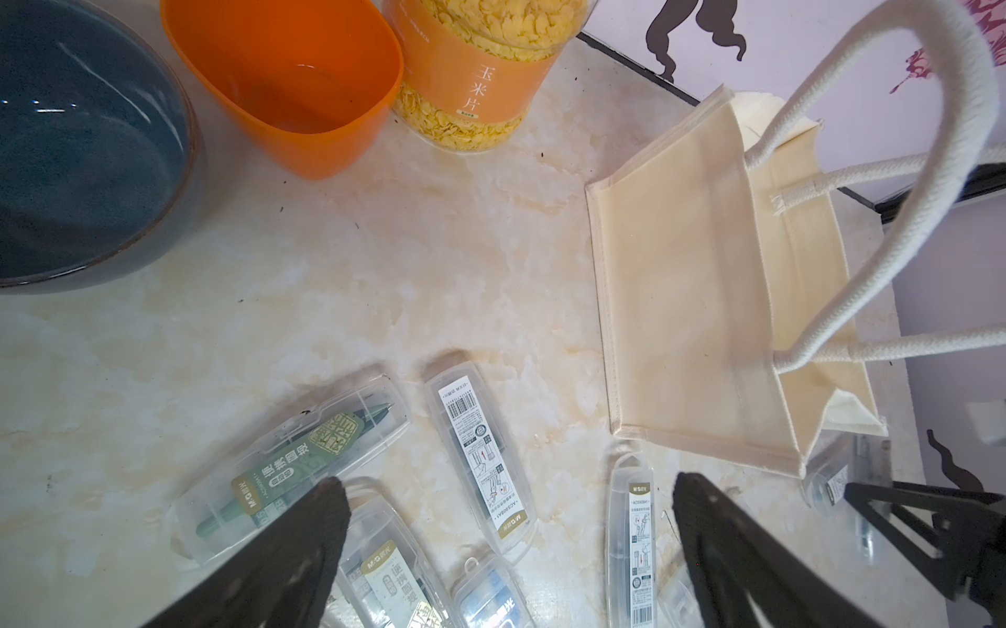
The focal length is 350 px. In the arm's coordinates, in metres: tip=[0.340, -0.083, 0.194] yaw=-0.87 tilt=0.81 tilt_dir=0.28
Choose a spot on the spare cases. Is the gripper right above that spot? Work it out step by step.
Spare cases: at (479, 450)
Going straight down, the gripper lands at: (407, 437)
Error right in the image: about 0.049 m
Error up in the image: about -0.010 m
Image right, in the arm's axes = (cos(yaw), sin(yaw)) = (cos(-0.87), sin(-0.87)) = (0.645, -0.764)
Image up, in the arm's axes = (-sin(yaw), cos(yaw)) = (0.764, 0.645)
Move = error right * image right + error up * image up = 0.049 * (0.645, -0.764) + (-0.010) * (0.764, 0.645) = (0.024, -0.044) m
Goal = tip + move = (0.340, -0.083) + (0.024, -0.044) = (0.364, -0.127) m
Length of the move = sqrt(0.024^2 + (-0.044)^2) = 0.050 m
Lined up (within 0.02 m)? 0.050 >= 0.02, so no
